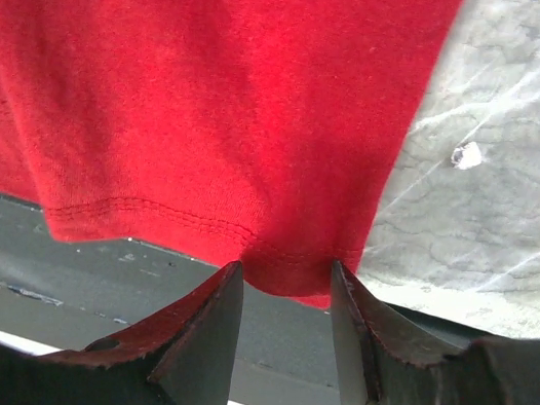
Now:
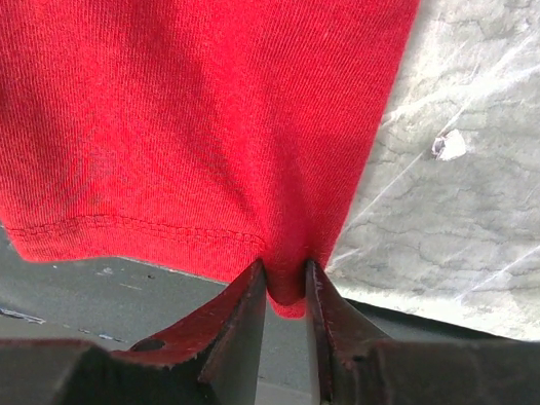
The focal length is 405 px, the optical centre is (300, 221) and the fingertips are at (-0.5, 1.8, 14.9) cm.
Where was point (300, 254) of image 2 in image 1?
[322, 251]
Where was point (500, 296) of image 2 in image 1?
[501, 297]
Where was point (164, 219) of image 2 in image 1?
[191, 208]
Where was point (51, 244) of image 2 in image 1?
[83, 224]
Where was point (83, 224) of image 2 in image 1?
[114, 206]
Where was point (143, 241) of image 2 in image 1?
[168, 227]
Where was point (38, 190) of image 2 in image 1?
[79, 173]
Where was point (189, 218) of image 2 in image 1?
[214, 210]
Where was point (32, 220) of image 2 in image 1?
[69, 201]
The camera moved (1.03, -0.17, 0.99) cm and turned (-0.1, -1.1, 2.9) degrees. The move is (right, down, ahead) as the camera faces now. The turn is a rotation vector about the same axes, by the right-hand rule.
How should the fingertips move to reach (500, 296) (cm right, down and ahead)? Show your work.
In image 1: (501, 297)
Lens distortion: small
Without the rotation = (501, 297) rotated by (0.1, 1.1, -2.9) degrees = (514, 286)
Parallax in x = 514 − 500 = 14 px
Pixels from centre = 514 − 300 = 214 px
Depth = (focal length × move right − pixels from centre × move ahead) ÷ parallax = (405 × 1.03 − 214 × 0.99) ÷ 14 = (417.15 − 211.86) ÷ 14 = 205.29 ÷ 14 = 14.7 cm
Right of the camera = (x − centre x) × depth ÷ focal length = (500 − 300) × 14.7 ÷ 405 = 7.3 cm
Down from the camera = (y − centre y) × depth ÷ focal length = (296 − 221) × 14.7 ÷ 405 = 2.7 cm
Offset = (right, down, depth) − fingertips = (7.3, 2.7, 14.7) − (-0.5, 1.8, 14.9) = (7.8, 0.9, -0.2) cm
Between the fingers? no
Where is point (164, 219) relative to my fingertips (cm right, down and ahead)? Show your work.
In image 1: (191, 208)
Lens distortion: small
Without the rotation = (191, 208) rotated by (0.1, 1.1, -2.9) degrees = (199, 213)
Parallax in x = 199 − 164 = 35 px
Pixels from centre = 199 − 300 = -101 px
Depth = (focal length × move right − pixels from centre × move ahead) ÷ parallax = (405 × 1.03 − (-101) × 0.99) ÷ 35 = (417.15 − (-99.99)) ÷ 35 = 517.14 ÷ 35 = 14.8 cm
Right of the camera = (x − centre x) × depth ÷ focal length = (164 − 300) × 14.8 ÷ 405 = -5.0 cm
Down from the camera = (y − centre y) × depth ÷ focal length = (219 − 221) × 14.8 ÷ 405 = -0.1 cm
Offset = (right, down, depth) − fingertips = (-5.0, -0.1, 14.8) − (-0.5, 1.8, 14.9) = (-4.5, -1.9, -0.1) cm
Between the fingers? maybe
